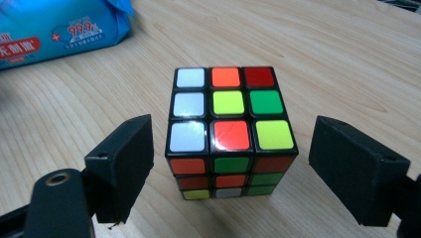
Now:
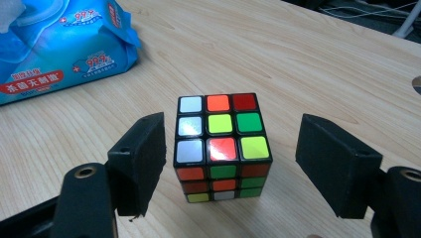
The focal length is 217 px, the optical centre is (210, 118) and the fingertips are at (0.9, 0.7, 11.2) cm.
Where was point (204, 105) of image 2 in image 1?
[207, 79]
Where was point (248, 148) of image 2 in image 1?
[265, 135]
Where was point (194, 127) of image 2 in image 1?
[194, 106]
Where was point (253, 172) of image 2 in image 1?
[270, 166]
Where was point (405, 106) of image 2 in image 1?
out of view
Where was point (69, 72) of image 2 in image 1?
[46, 41]
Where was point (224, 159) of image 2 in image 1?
[234, 148]
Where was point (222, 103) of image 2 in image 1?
[231, 78]
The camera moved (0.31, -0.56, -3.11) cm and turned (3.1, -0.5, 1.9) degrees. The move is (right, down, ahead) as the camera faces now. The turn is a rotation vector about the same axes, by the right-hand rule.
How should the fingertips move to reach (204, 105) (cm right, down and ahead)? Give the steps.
Match in image 1: (207, 79)
Lens distortion: small
With the camera's turn undone = (207, 79) rotated by (-3.1, 0.5, -1.9) degrees = (208, 91)
Parallax in y = 91 − 105 = -14 px
Pixels from centre = 91 − 118 = -27 px
Depth = (focal length × move down − pixels from centre × move ahead) ÷ parallax = (217 × (-0.56) − (-27) × (-3.11)) ÷ (-14) = (-121.52 − 83.97) ÷ (-14) = -205.49 ÷ (-14) = 14.7 cm
Right of the camera = (x − centre x) × depth ÷ focal length = (204 − 210) × 14.7 ÷ 217 = -0.4 cm
Down from the camera = (y − centre y) × depth ÷ focal length = (105 − 118) × 14.7 ÷ 217 = -0.9 cm
Offset = (right, down, depth) − fingertips = (-0.4, -0.9, 14.7) − (0.9, 0.7, 11.2) = (-1.3, -1.6, 3.5) cm
Is that point where the fingertips would close? no
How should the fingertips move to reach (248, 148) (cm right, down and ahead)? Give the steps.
Match in image 1: (265, 135)
Lens distortion: small
With the camera's turn undone = (265, 135) rotated by (-3.1, 0.5, -1.9) degrees = (268, 145)
Parallax in x = 268 − 248 = 20 px
Pixels from centre = 268 − 210 = 58 px
Depth = (focal length × move right − pixels from centre × move ahead) ÷ parallax = (217 × 0.31 − 58 × (-3.11)) ÷ 20 = (67.27 − (-180.38)) ÷ 20 = 247.65 ÷ 20 = 12.4 cm
Right of the camera = (x − centre x) × depth ÷ focal length = (248 − 210) × 12.4 ÷ 217 = 2.2 cm
Down from the camera = (y − centre y) × depth ÷ focal length = (148 − 118) × 12.4 ÷ 217 = 1.7 cm
Offset = (right, down, depth) − fingertips = (2.2, 1.7, 12.4) − (0.9, 0.7, 11.2) = (1.3, 1.0, 1.2) cm
Is that point where the fingertips would close? maybe
